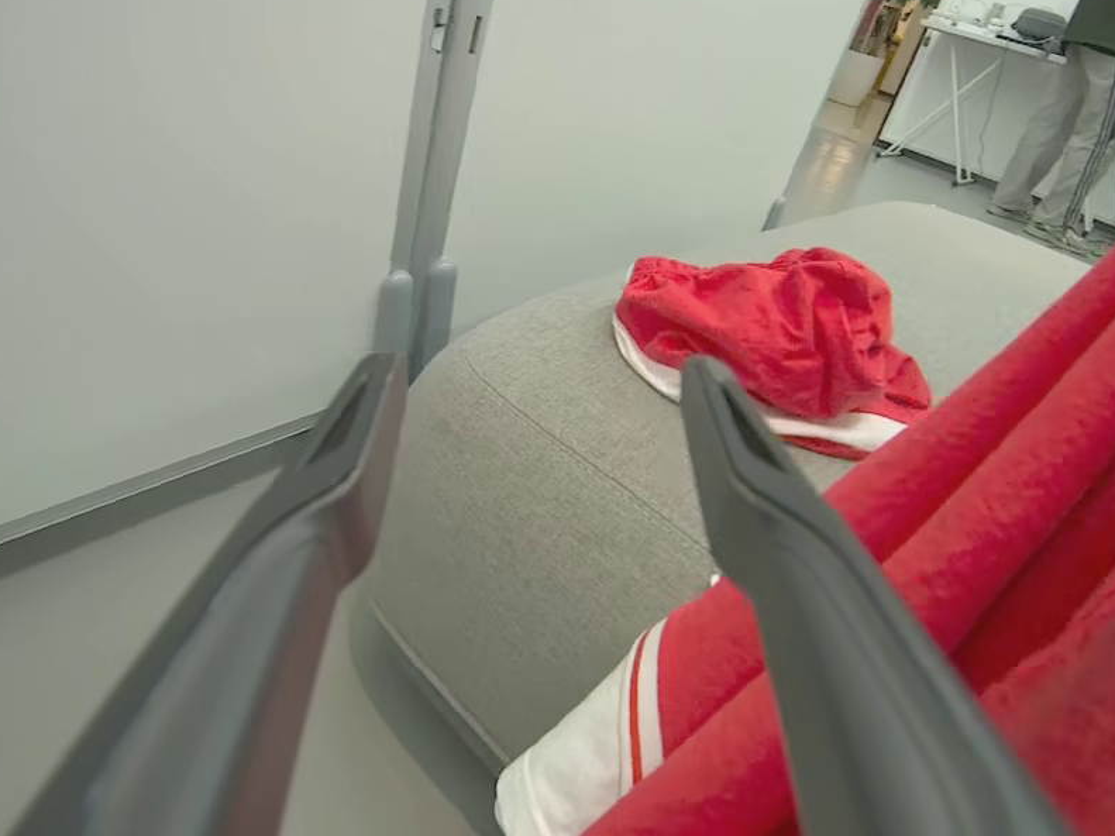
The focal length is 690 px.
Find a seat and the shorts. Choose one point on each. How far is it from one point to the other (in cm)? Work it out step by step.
Seat: pixel (534, 475), depth ≈ 39.6 cm
Shorts: pixel (775, 333), depth ≈ 37.7 cm
Offset in the image plane ≈ 15.5 cm
Depth offset = 39.6 − 37.7 = 1.9 cm
Straight-line distance = √(offset in the image plane² + depth offset²) = √(15.5² + 1.9²) = 15.6 cm
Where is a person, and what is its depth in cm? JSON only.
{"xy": [1114, 37], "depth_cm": 229.5}
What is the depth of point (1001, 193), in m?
2.755
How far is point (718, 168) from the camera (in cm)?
115.0
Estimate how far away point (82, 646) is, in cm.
54.4
